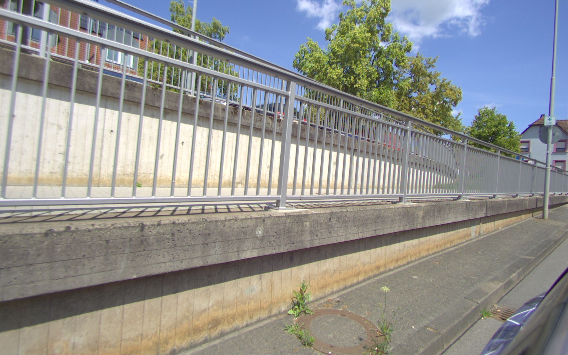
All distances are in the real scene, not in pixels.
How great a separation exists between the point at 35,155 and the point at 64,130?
534 millimetres

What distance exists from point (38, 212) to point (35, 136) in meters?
3.30

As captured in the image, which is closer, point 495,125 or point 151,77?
point 151,77

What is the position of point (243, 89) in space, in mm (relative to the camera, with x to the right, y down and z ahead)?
(-336, -735, 2650)

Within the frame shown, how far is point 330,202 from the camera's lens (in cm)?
391

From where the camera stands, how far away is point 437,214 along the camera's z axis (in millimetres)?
4834

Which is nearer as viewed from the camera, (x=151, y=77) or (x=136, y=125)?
(x=151, y=77)

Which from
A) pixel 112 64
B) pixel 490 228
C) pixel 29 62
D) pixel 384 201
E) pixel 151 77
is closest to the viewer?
pixel 29 62

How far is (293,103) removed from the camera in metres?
2.91

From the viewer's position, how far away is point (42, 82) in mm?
4328

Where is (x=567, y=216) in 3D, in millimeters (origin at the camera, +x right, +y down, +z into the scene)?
(10074, 1426, 10287)

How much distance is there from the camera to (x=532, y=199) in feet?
30.7

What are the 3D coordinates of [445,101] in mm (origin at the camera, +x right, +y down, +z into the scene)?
(12984, -5512, 23003)

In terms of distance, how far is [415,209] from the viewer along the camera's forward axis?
4.30 meters

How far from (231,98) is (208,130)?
3886 millimetres

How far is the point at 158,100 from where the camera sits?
5431 mm

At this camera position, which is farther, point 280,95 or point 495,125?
point 495,125

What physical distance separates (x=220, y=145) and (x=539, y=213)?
38.4 feet

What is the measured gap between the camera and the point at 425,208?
14.9ft

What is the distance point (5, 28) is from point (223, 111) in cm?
473

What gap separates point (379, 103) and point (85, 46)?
127 inches

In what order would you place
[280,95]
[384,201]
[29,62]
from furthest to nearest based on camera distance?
1. [384,201]
2. [280,95]
3. [29,62]

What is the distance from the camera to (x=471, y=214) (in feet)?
19.0
